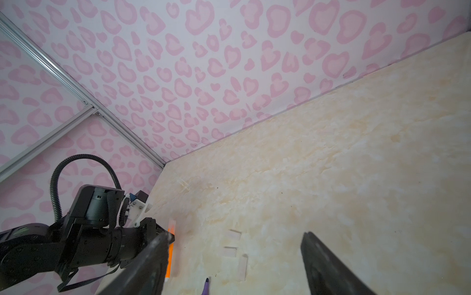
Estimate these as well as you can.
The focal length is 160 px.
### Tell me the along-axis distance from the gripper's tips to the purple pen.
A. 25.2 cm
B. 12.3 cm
B.

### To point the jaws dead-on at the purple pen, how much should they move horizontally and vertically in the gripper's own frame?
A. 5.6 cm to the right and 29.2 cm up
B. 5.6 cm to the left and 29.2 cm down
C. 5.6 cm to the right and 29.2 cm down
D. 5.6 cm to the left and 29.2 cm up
B.

